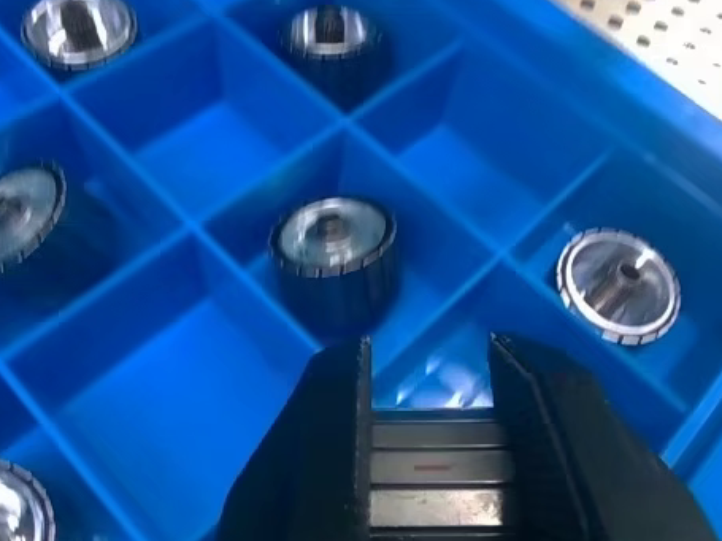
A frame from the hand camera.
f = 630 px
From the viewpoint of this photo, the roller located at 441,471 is 80mm away.
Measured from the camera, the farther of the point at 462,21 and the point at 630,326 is the point at 462,21.
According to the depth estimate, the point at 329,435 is 70mm from the camera.
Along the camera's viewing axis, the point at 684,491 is 63mm out.
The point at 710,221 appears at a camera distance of 163mm.
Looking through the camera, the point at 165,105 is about 196mm away.
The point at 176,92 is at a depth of 196mm.
